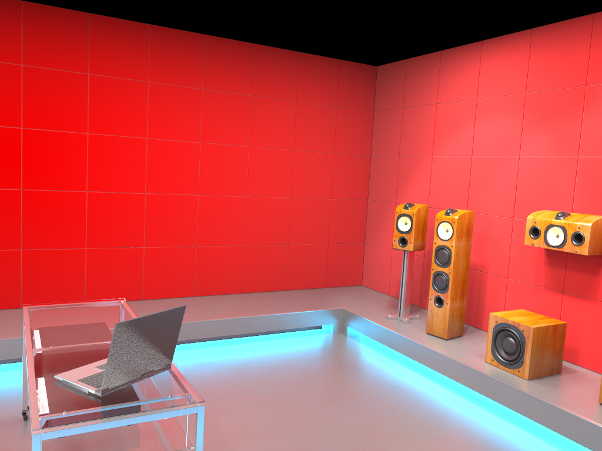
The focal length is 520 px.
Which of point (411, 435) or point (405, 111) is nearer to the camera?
point (411, 435)

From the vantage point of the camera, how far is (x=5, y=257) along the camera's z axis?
428 centimetres

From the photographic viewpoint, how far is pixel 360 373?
4.03m

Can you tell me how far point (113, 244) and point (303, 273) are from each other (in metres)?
2.01

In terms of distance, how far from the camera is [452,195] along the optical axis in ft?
15.8

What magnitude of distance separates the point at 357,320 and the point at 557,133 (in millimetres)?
2283

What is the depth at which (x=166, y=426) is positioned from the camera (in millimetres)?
2091

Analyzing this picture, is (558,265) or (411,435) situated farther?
(558,265)

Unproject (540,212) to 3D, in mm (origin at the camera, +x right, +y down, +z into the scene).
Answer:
(1769, -93, 3850)

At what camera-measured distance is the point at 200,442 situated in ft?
6.15

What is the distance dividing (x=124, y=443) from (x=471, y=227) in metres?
3.14

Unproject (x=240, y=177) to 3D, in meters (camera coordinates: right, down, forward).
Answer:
(-0.60, -0.48, 5.19)

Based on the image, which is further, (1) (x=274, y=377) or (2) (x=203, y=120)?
(2) (x=203, y=120)

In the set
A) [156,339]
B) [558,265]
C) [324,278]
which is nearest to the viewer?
[156,339]

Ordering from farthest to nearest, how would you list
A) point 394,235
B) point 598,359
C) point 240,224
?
point 240,224 > point 394,235 > point 598,359

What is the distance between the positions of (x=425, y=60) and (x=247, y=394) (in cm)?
358

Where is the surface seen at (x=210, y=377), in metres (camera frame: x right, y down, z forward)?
(-0.66, 1.11, 3.79)

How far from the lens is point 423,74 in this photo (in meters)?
5.17

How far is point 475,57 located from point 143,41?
115 inches

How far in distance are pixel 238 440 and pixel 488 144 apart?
3.13 metres

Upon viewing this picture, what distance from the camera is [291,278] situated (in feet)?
18.4

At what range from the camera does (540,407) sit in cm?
313

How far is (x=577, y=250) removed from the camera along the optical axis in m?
3.52
